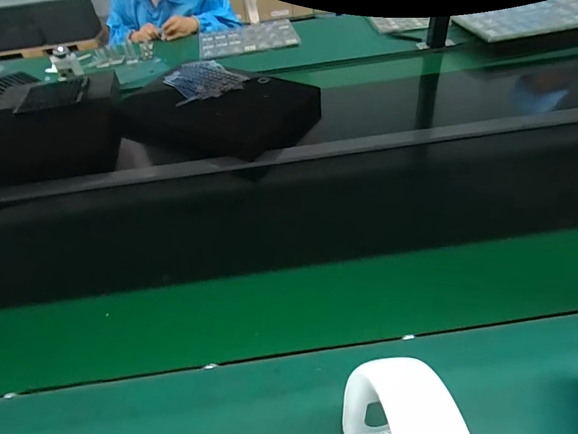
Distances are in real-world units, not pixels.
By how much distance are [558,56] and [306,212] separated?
946 millimetres

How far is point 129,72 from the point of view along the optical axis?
1.193 metres

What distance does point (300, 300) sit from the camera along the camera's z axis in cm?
69.0

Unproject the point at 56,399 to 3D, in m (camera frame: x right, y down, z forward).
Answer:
(-0.267, 0.210, 0.438)

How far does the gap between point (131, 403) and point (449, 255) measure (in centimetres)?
56.0

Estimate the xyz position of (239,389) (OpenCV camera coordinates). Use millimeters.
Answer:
(-56, 196, 434)

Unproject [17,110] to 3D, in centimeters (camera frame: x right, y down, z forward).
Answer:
(-68.5, -26.9, 96.5)

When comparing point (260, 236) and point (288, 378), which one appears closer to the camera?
point (288, 378)

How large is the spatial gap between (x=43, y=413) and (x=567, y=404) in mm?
566

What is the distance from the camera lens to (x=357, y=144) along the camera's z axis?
0.885 m

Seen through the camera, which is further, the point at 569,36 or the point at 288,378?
the point at 569,36

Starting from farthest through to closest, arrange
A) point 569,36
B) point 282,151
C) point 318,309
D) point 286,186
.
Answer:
point 569,36, point 286,186, point 282,151, point 318,309

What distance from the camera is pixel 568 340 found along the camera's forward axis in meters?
0.451

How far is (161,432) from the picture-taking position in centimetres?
41.1

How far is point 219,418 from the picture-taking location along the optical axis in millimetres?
417

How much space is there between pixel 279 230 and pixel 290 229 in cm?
3.0

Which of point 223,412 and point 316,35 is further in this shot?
point 316,35

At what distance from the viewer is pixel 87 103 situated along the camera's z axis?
3.264ft

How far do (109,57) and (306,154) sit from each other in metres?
0.928

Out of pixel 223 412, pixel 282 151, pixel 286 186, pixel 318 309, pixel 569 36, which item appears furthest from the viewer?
pixel 569 36

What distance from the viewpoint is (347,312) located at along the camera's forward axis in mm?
705

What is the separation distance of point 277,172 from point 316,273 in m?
0.328

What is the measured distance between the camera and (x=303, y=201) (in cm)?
96.6
